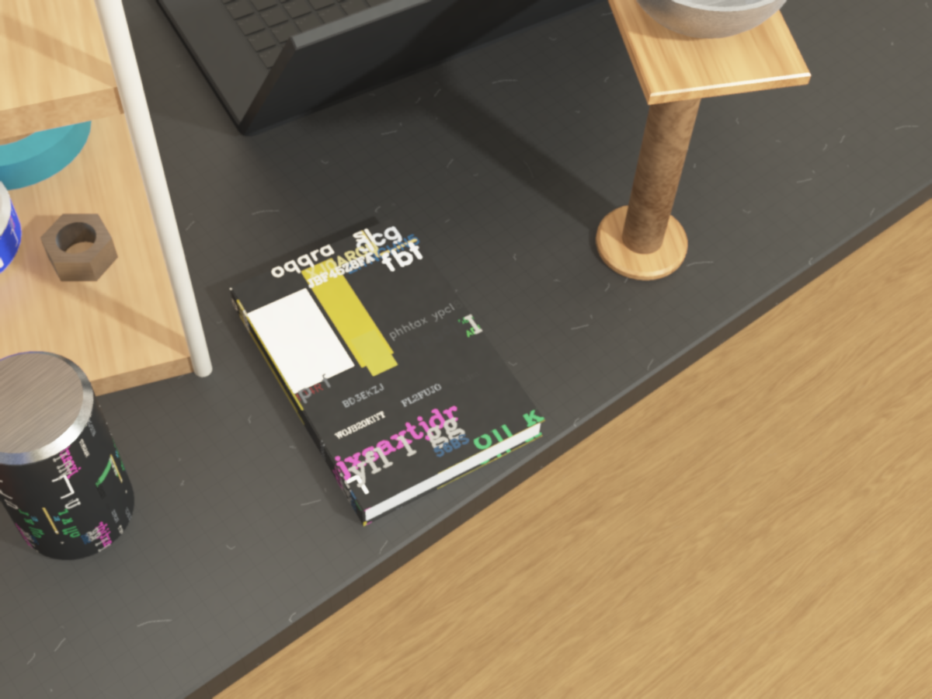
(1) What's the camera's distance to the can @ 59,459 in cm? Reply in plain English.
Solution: Its depth is about 63.1 centimetres.
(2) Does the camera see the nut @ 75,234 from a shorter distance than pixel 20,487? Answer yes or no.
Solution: No.
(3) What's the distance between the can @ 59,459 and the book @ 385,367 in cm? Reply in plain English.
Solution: Approximately 21.4 centimetres.
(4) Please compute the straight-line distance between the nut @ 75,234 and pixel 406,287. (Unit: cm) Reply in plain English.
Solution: It's about 21.4 centimetres.
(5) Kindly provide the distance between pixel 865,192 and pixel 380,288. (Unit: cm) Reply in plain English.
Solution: Straight line: 35.0 centimetres.
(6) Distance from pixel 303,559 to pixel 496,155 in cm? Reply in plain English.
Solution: Roughly 32.8 centimetres.
